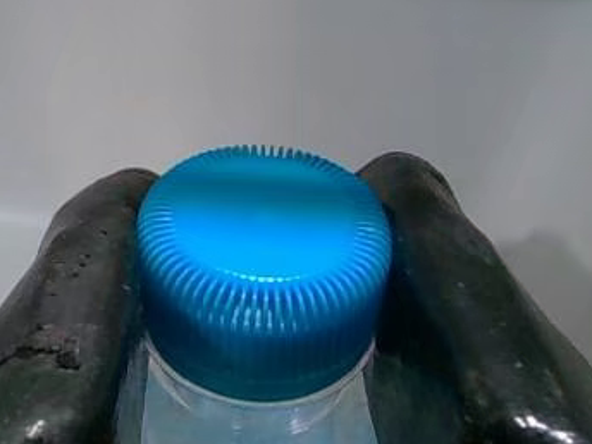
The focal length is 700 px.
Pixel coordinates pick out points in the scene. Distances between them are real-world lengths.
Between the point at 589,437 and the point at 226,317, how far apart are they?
0.033 metres

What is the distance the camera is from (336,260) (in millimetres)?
75

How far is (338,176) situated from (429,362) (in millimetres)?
26

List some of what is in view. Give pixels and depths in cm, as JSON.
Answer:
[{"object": "blue cap", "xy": [264, 265], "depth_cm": 7.3}]

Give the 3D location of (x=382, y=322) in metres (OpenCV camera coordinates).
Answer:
(0.009, 0.011, 0.081)

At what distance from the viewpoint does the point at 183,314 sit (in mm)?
73

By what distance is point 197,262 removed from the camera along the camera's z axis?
0.240ft

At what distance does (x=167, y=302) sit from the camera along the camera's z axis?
74mm

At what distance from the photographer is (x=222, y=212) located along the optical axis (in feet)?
0.258

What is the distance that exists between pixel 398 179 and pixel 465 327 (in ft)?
0.083

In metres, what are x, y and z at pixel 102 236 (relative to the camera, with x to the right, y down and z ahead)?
(-0.021, 0.002, 0.073)

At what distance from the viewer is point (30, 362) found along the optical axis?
0.059 m

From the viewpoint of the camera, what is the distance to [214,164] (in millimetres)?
87

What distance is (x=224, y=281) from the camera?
0.236 ft
